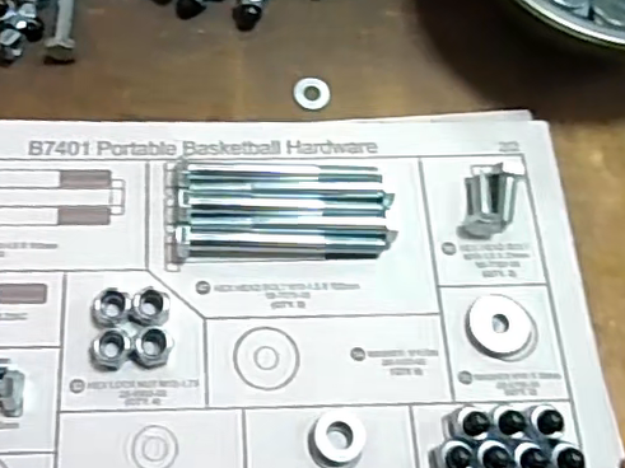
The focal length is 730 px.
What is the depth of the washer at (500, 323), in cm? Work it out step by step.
Endpoints: (465, 327), (535, 327)
Actual span ~ 3.5 cm
Apparent span = 535 - 465 = 70 px
Distance from the camera = focal length * actual span / apparent span = 730 * 3.5 / 70 = 36.5 cm
